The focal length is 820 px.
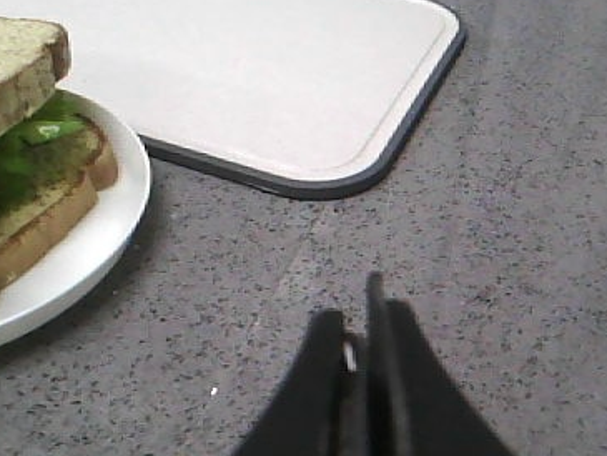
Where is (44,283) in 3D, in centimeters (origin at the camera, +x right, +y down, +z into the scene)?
(-10.4, 2.2, 34.1)

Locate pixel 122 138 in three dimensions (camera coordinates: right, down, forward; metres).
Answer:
(-0.088, -0.043, 0.400)

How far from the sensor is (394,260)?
1.211 feet

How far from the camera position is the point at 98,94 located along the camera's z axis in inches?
17.78

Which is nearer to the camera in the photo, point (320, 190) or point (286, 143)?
point (320, 190)

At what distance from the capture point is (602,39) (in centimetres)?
55.2

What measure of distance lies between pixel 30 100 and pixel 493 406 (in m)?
0.221

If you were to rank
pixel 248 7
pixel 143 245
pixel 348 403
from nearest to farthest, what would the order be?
pixel 348 403
pixel 143 245
pixel 248 7

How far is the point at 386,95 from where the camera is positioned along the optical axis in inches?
18.31

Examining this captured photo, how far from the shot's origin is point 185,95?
454 millimetres

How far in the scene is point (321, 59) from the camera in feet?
1.621

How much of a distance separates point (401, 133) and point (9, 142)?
0.648 ft

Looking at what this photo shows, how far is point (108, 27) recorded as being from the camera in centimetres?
51.2

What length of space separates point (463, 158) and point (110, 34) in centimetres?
23.2

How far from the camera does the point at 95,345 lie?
0.325 metres

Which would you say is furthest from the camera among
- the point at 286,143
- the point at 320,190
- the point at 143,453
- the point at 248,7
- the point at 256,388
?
the point at 248,7

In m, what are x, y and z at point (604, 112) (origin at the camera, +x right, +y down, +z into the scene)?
(0.180, -0.069, 0.478)

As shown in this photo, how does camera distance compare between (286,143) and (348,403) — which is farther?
(286,143)

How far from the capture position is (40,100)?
13.70 inches

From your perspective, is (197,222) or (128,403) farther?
(197,222)

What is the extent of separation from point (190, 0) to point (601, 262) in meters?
0.323

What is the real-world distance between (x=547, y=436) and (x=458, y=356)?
0.148ft
